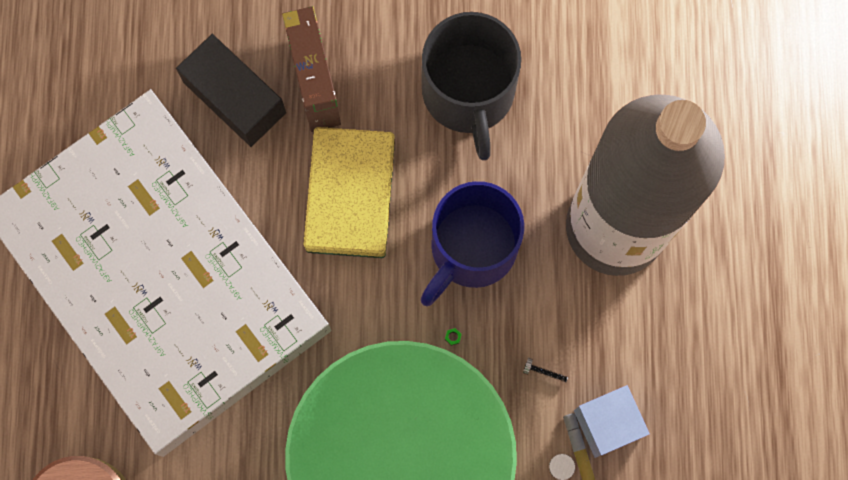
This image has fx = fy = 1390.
The estimated depth of the bottle at (644, 183) from the camera is 37.5 inches.
Measured from the camera, the block at (611, 421) is 44.5 inches away.
The camera sees the point at (326, 150) at a depth of 47.1 inches.
